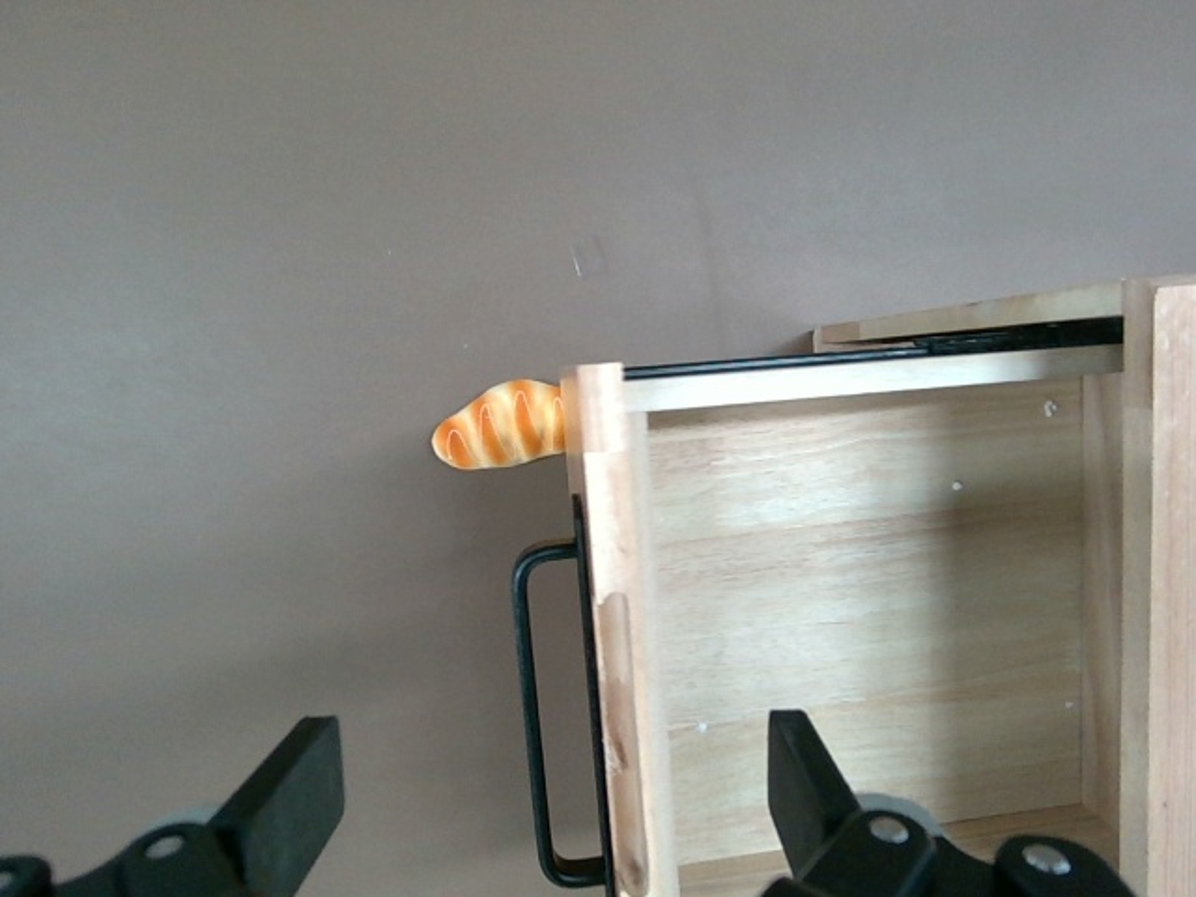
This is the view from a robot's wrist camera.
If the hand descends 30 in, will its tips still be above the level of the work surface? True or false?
false

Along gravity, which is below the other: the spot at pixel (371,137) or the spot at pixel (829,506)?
the spot at pixel (371,137)

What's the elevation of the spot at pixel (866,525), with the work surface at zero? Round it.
about 8 in

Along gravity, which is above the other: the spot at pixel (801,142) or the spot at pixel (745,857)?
the spot at pixel (745,857)

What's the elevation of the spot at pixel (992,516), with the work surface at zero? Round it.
about 8 in

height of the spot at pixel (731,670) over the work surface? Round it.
about 8 in

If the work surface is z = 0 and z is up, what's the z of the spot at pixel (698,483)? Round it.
about 8 in

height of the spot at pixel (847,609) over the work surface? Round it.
about 8 in

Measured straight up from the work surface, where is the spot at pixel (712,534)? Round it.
about 8 in

